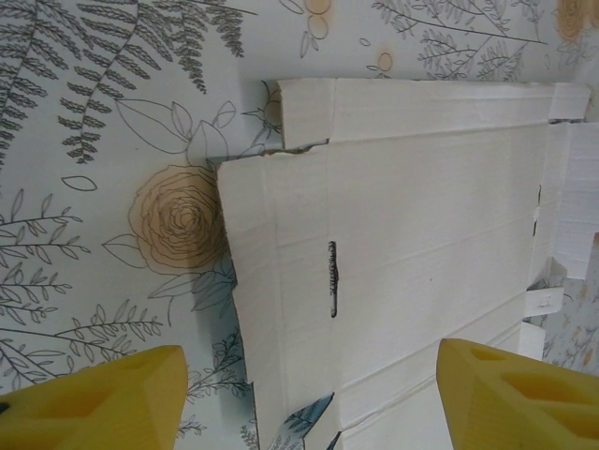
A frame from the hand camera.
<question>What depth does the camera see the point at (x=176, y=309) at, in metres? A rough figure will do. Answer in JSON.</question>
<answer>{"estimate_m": 0.14}</answer>
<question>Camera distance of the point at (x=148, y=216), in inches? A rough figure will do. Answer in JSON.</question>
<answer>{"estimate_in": 5}</answer>
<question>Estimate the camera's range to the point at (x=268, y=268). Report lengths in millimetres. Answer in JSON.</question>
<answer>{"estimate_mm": 156}</answer>
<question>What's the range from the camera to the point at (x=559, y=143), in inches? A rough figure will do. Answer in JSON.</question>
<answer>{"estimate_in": 11}</answer>
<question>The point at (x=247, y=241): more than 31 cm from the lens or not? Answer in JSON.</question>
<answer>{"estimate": false}</answer>
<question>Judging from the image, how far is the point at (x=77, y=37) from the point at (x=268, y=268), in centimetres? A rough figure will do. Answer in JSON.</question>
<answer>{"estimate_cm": 10}</answer>
